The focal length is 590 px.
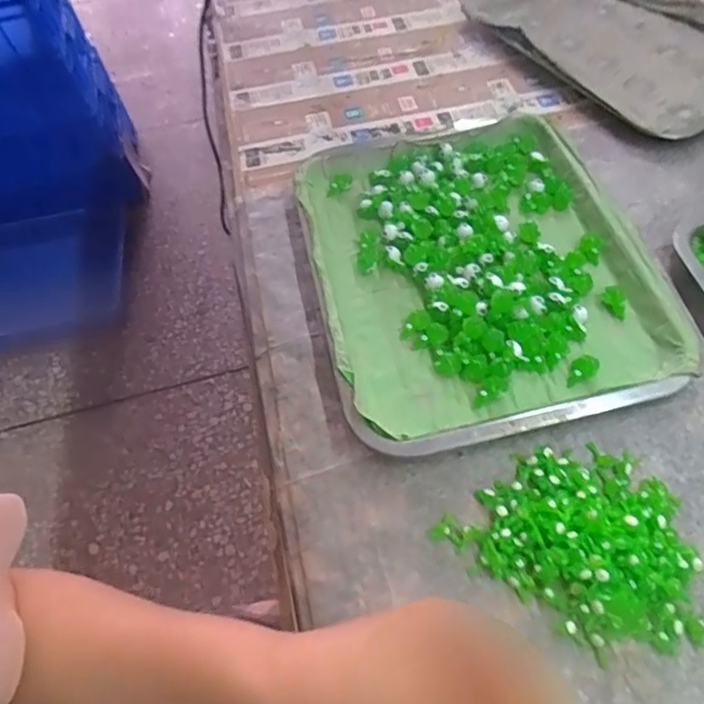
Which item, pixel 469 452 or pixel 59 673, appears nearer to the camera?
pixel 59 673

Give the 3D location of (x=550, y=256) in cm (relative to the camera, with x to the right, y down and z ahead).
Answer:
(15.4, -7.4, 44.8)

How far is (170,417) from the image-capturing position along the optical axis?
1308 millimetres

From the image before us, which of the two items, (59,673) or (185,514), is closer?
(59,673)

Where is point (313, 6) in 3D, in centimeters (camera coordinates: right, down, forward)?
(-4.7, -41.6, 69.9)

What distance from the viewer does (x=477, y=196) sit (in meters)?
0.492

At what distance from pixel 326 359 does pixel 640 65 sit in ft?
1.470

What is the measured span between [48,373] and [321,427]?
46.50 inches

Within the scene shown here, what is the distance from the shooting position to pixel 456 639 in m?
0.276

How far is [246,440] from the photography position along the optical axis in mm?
1227

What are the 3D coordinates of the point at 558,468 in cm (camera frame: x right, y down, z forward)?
(12.8, 7.2, 36.5)

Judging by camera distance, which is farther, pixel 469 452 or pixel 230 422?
pixel 230 422

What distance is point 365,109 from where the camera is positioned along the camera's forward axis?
58.5cm

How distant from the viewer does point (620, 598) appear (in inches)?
12.37

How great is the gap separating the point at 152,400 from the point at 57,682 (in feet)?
3.526

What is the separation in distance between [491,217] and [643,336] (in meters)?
0.150

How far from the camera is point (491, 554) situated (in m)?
0.345

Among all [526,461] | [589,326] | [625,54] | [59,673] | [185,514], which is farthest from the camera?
[185,514]

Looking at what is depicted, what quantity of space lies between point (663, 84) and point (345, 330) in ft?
1.364

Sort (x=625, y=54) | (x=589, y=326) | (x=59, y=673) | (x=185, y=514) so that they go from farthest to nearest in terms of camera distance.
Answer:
1. (x=185, y=514)
2. (x=625, y=54)
3. (x=589, y=326)
4. (x=59, y=673)

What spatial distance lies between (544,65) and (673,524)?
0.445 m

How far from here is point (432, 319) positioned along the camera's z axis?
0.431 meters

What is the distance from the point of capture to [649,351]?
0.407m
